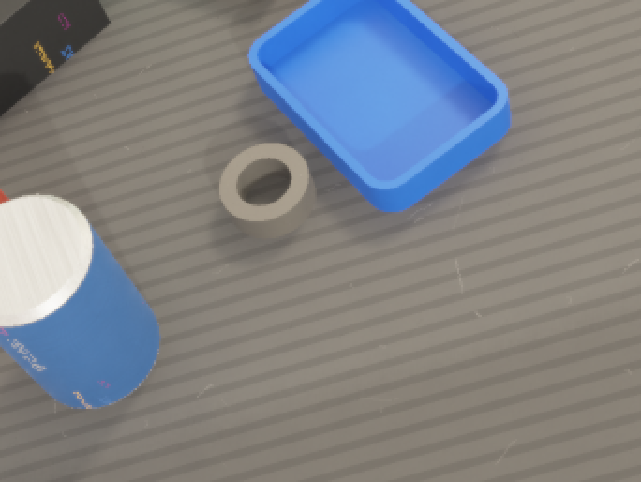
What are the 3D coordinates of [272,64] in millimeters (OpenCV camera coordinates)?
(-29, -108, 755)

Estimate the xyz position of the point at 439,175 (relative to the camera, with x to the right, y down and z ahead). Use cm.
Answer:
(6.6, -3.6, 68.2)

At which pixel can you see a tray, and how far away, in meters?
(381, 89), 0.728 meters

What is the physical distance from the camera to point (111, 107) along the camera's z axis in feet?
2.528

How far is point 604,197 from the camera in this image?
2.174 feet

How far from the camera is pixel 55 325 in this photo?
0.581 m

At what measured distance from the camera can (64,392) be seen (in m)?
0.642

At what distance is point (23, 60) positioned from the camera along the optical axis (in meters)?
0.773

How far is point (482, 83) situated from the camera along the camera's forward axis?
2.290 feet

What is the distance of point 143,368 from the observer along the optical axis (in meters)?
0.655

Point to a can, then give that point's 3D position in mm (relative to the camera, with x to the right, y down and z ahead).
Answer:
(57, 301), at (-125, 28, 573)

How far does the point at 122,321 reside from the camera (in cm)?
62.2
